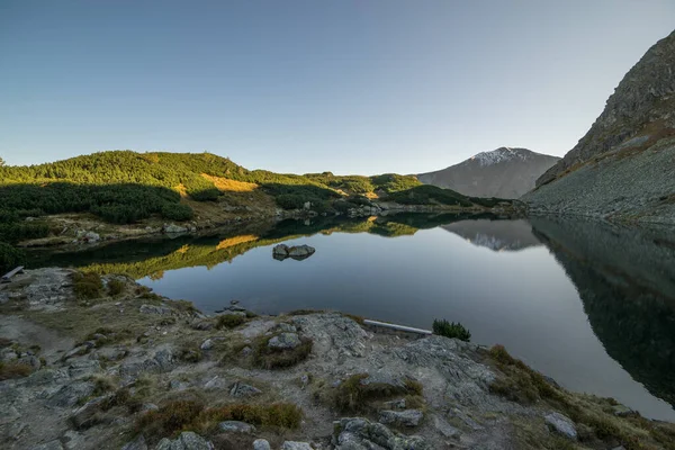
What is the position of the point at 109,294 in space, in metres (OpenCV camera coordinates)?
(-17.27, 5.24, 21.33)

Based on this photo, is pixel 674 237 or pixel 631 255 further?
pixel 674 237

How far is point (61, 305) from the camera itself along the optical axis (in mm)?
18125

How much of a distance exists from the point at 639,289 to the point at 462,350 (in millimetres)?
21013

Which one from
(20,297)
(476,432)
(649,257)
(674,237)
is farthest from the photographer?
(674,237)

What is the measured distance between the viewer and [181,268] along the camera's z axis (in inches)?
1342

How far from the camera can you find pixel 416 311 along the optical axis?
20.7m

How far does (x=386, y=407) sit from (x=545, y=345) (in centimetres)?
1267

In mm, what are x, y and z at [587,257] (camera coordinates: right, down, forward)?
(30554, 3914, 34344)

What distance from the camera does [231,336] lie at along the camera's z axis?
1434cm

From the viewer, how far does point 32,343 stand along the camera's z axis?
521 inches

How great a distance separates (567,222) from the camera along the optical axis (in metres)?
69.9

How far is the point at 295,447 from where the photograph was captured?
20.5 feet

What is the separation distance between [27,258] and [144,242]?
1653 cm

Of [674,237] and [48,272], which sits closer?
[48,272]

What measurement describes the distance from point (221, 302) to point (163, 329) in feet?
26.3

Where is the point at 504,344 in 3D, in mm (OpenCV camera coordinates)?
(9435, 6767, 15891)

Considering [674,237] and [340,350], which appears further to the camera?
[674,237]

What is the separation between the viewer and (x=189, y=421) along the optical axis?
7016mm

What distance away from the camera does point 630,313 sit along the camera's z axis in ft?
62.6

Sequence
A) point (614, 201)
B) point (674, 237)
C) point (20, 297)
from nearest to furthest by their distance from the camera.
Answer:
1. point (20, 297)
2. point (674, 237)
3. point (614, 201)

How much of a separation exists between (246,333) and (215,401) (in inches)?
240

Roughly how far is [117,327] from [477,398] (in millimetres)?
17427
